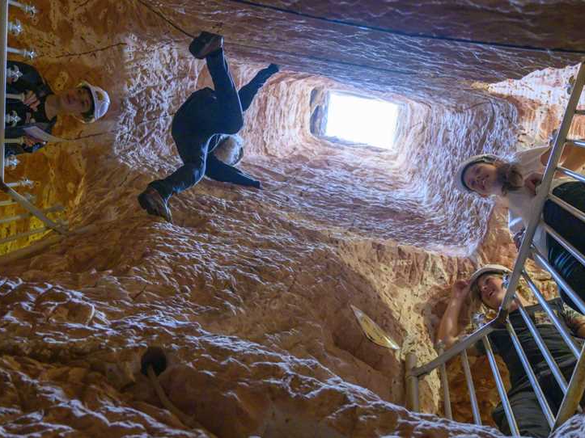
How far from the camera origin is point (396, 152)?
6513mm

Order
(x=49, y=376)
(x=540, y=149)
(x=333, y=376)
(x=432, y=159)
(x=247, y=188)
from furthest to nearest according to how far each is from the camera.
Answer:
(x=432, y=159)
(x=247, y=188)
(x=540, y=149)
(x=333, y=376)
(x=49, y=376)

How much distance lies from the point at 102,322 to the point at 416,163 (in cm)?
450

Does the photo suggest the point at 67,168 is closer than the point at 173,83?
Yes

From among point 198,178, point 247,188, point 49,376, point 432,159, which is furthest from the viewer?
point 432,159

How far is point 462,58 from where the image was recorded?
225 cm

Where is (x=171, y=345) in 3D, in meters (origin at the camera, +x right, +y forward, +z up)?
(-0.38, 1.44, -0.40)

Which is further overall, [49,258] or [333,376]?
[49,258]

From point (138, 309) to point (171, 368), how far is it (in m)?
0.40

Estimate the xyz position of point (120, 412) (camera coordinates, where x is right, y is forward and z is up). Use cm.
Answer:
(-44, 116, -50)

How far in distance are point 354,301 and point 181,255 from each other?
964mm

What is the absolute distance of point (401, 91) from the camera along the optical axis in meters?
3.97

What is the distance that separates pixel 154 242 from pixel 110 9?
1618mm

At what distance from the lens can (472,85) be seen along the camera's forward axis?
121 inches

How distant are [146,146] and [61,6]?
108 centimetres

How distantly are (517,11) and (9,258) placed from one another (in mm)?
2186

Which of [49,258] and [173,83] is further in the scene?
[173,83]

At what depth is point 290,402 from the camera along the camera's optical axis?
1.28m

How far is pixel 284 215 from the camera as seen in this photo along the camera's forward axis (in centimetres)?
325

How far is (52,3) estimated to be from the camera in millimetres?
2758

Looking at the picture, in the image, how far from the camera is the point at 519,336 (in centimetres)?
232

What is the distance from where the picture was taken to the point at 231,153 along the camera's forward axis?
12.5 feet

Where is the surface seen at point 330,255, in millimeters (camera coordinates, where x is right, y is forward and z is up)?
(234, 2753, -226)
